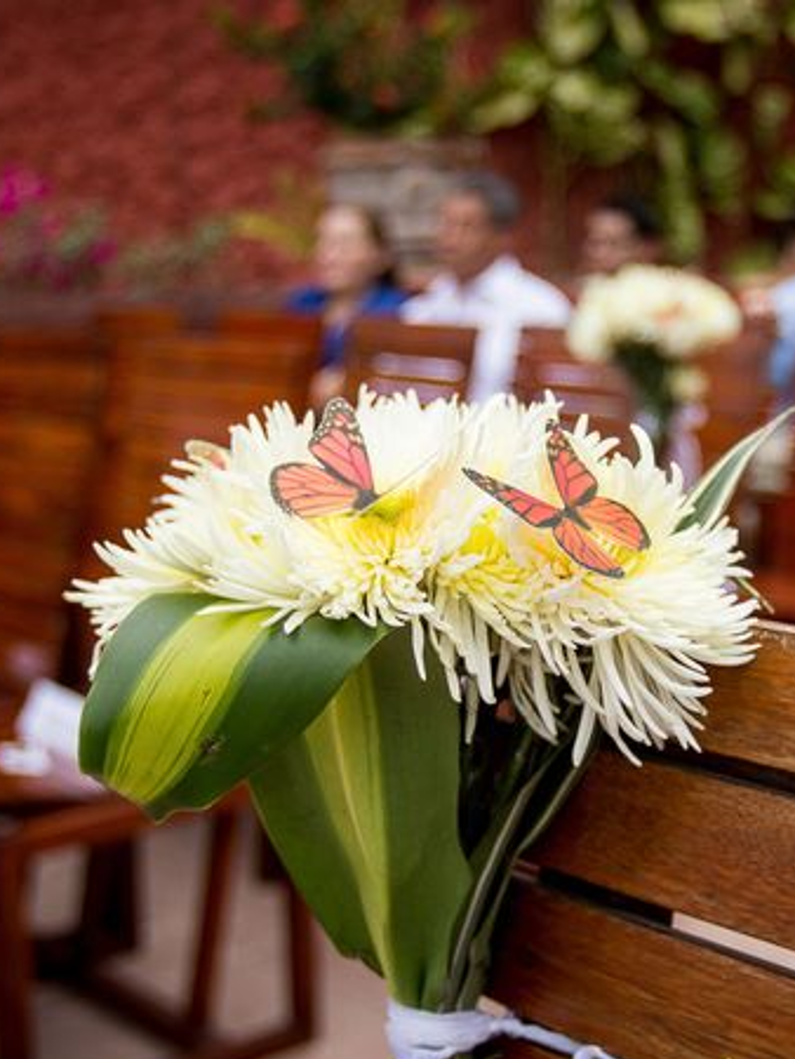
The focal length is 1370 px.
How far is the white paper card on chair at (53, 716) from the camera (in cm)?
200.0
